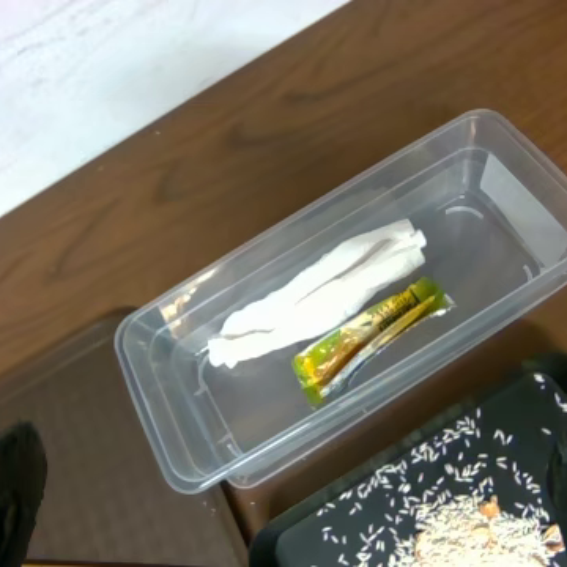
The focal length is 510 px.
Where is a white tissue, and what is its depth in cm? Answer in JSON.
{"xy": [374, 259], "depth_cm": 41.3}
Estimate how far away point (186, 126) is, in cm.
54.5
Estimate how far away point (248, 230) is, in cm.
48.5
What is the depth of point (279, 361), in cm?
42.7
